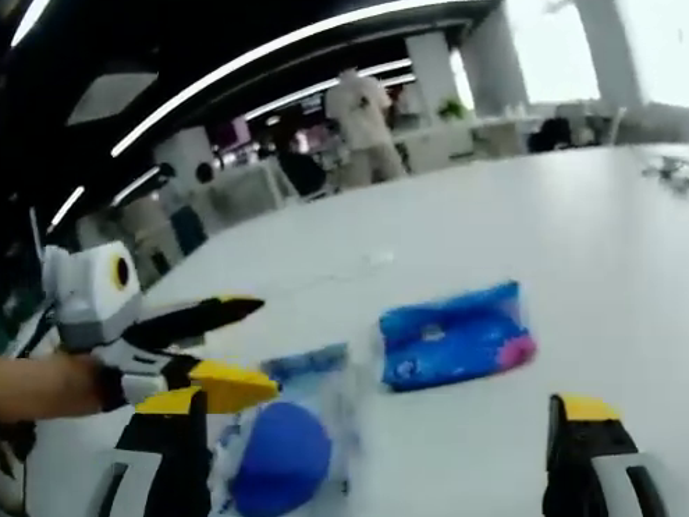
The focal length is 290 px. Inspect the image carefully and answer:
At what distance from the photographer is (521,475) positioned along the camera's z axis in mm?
117

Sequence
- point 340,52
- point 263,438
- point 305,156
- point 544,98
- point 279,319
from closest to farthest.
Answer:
point 263,438
point 279,319
point 305,156
point 544,98
point 340,52

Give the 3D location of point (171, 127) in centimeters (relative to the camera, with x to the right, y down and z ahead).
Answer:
(-348.0, -259.5, 474.1)

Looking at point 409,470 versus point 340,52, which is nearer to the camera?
point 409,470

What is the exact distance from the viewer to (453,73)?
4320 millimetres

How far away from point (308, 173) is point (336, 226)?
1.765 metres

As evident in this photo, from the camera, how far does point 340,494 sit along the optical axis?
140mm

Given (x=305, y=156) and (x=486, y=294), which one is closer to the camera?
(x=486, y=294)

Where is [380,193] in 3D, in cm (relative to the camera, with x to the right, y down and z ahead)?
(10.4, -19.1, 84.5)

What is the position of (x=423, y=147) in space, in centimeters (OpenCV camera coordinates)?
(77.5, -112.2, 273.9)

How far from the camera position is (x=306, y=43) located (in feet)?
13.365

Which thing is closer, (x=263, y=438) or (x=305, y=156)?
(x=263, y=438)

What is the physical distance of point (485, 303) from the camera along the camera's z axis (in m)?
0.234

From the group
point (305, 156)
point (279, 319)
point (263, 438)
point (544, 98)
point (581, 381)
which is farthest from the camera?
point (544, 98)

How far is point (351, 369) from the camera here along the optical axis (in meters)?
0.235

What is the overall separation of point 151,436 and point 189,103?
20.309 ft

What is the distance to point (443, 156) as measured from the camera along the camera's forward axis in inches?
109.71

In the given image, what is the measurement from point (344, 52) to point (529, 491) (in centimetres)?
614.4

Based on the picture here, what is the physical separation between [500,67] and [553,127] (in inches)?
114.33

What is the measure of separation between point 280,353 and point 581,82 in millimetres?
3472

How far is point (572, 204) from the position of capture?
40.3 centimetres

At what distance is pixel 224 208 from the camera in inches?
61.97

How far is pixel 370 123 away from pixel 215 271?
214.5cm
